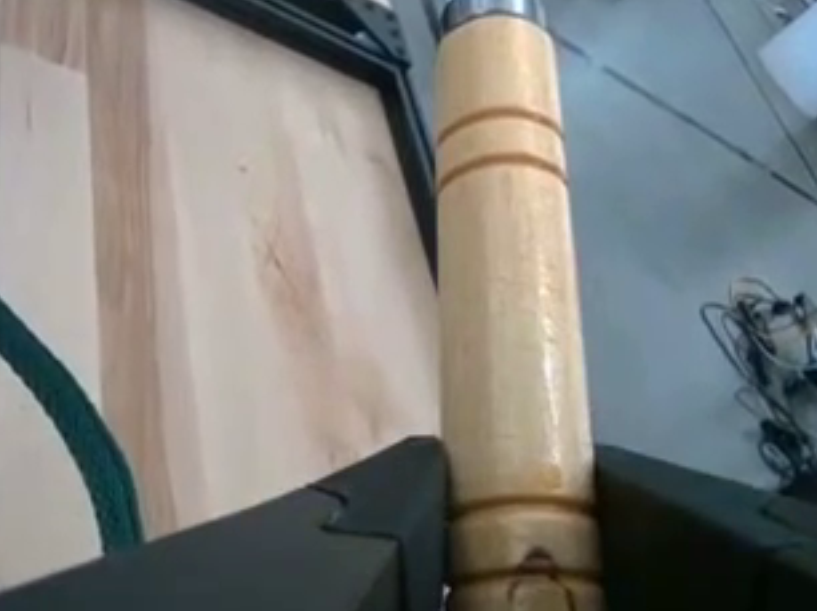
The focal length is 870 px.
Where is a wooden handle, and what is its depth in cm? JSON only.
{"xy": [524, 609], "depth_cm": 8.4}
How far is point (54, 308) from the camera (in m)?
0.37
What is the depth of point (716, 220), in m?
3.92
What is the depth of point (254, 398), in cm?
41.4
